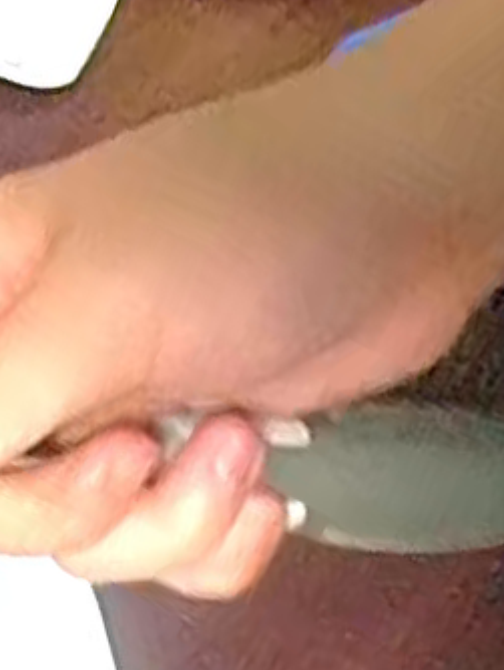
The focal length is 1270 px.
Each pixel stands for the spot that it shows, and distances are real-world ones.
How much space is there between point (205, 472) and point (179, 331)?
0.104 feet

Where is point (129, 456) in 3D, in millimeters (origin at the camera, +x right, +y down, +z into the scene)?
(-20, 20, 207)

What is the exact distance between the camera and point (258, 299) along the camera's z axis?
0.198m

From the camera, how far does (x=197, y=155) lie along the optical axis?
0.197 meters

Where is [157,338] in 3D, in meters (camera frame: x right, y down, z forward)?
(-0.014, 0.001, 0.194)

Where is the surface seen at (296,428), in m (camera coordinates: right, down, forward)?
(0.008, 0.017, 0.237)

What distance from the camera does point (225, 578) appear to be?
0.747 feet

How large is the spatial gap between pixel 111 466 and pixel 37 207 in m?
0.044

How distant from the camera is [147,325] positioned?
0.633 ft

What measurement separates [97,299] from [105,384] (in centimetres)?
1.3

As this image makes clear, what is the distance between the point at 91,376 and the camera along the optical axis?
0.193m

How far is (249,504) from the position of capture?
22.2 centimetres

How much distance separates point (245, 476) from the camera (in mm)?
216

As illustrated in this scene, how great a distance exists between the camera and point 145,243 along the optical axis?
0.636ft

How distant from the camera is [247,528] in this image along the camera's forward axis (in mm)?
223
